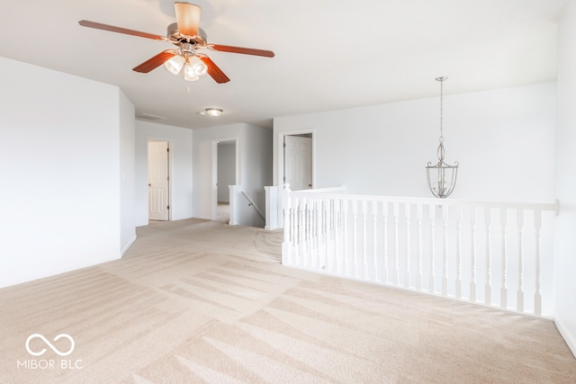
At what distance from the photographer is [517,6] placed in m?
2.03

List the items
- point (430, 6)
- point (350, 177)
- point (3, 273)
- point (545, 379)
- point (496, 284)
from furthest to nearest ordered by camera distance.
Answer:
point (350, 177) → point (496, 284) → point (3, 273) → point (430, 6) → point (545, 379)

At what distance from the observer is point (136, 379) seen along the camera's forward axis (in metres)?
1.56

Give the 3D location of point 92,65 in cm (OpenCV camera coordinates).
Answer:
(-211, -137, 304)

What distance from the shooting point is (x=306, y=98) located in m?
4.38

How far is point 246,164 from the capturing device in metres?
6.61

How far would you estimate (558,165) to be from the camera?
2.15 m

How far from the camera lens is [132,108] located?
186 inches

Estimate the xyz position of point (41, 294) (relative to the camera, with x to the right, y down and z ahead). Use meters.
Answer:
(-2.31, 0.96, 2.65)

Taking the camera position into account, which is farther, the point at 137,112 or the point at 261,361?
the point at 137,112

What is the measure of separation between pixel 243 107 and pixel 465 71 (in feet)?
10.9

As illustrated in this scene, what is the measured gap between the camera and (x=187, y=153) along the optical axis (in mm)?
7184

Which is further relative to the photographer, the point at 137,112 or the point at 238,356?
the point at 137,112

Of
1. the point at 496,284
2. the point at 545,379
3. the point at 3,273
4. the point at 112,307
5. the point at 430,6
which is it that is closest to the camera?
the point at 545,379

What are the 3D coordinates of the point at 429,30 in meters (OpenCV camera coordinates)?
(1.17, -1.34, 2.33)

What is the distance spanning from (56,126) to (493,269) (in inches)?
222

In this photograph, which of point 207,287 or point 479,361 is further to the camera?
point 207,287

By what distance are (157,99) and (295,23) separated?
9.89 feet

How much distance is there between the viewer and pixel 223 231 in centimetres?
559

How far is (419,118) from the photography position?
4426 millimetres

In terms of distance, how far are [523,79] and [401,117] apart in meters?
1.53

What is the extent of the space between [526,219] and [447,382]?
368 cm

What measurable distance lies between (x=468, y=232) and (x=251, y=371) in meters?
3.82
